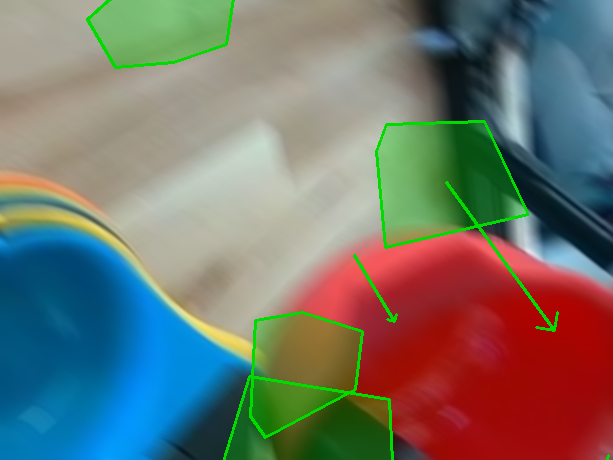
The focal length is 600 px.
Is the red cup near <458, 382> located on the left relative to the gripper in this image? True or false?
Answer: false
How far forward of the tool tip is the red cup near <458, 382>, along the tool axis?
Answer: about 11 millimetres
